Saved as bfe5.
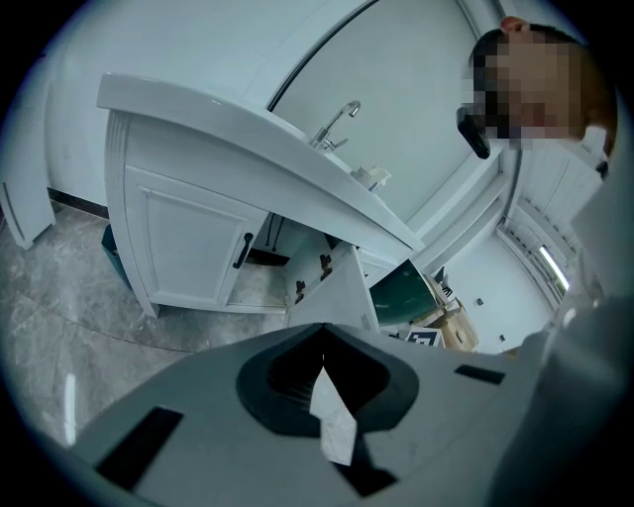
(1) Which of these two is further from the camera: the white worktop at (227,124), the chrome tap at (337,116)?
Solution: The chrome tap.
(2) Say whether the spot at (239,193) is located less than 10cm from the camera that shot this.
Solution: No.
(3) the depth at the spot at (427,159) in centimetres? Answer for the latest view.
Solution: 96.7cm.
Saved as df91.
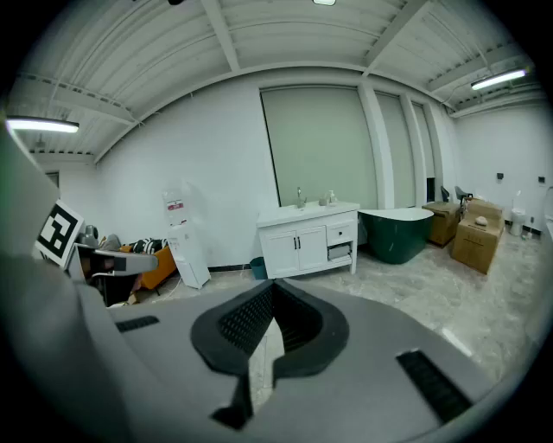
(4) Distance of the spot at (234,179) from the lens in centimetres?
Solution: 160.0cm.
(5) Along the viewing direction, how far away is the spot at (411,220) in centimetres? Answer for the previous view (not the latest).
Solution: 145.3cm.
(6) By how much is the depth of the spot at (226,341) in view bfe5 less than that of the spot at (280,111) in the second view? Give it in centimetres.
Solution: 100.3cm.
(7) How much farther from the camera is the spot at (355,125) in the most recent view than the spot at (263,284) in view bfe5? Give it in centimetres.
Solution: 91.9cm.
